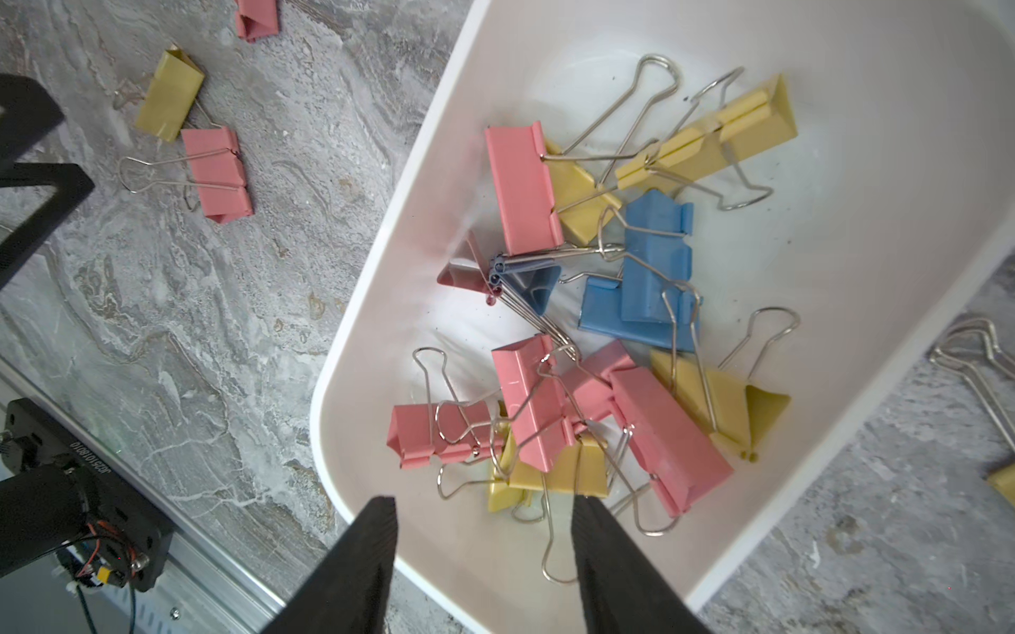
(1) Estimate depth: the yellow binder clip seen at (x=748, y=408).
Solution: Its depth is about 13.6cm.
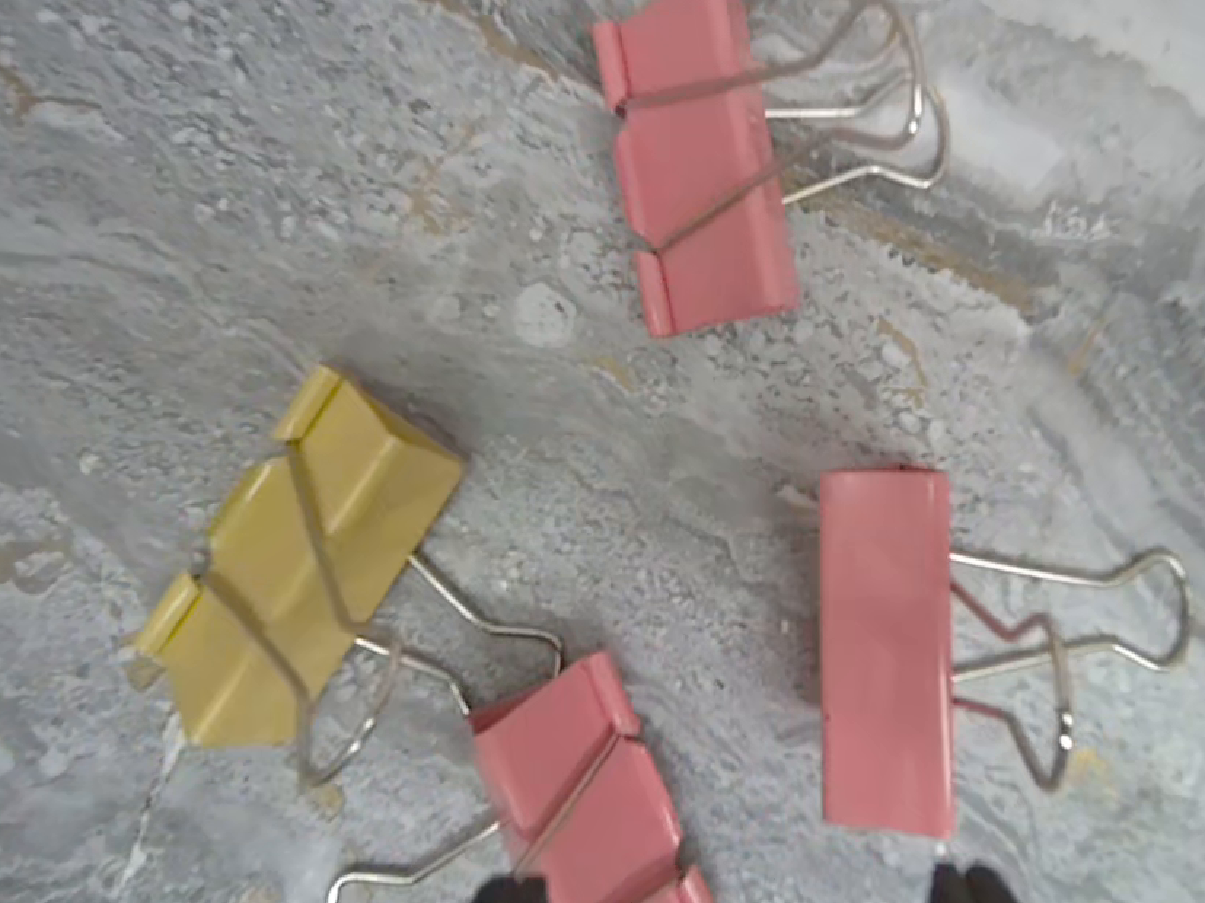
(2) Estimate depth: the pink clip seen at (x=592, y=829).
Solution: Its depth is about 14.9cm.
